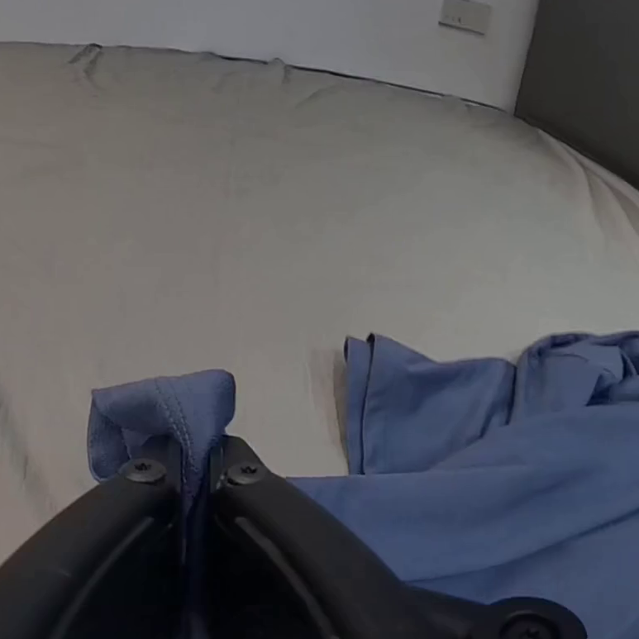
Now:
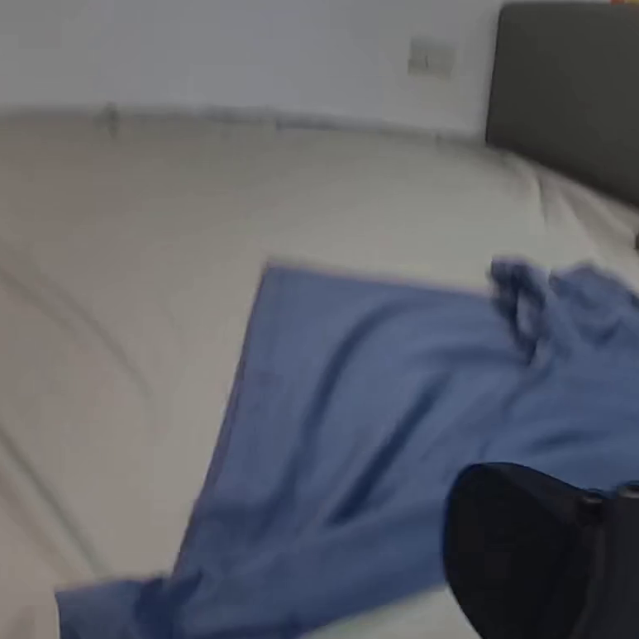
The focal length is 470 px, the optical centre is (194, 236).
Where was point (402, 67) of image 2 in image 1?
[430, 23]
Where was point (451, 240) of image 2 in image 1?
[502, 251]
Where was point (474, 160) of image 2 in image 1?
[510, 139]
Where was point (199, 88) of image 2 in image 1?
[197, 28]
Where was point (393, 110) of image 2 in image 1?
[417, 70]
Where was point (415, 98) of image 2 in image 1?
[443, 60]
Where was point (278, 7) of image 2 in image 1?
out of view
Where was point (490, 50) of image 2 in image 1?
[530, 17]
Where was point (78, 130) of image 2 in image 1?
[49, 69]
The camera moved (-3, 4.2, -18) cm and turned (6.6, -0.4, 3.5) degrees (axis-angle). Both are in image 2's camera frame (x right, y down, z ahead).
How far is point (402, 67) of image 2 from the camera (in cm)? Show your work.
Match in image 1: (430, 23)
Lens distortion: too large to triangulate
Depth by eye ≈ 139.0 cm
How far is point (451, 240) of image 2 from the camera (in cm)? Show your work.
Match in image 1: (502, 251)
Lens distortion: too large to triangulate
Depth by eye ≈ 63.0 cm
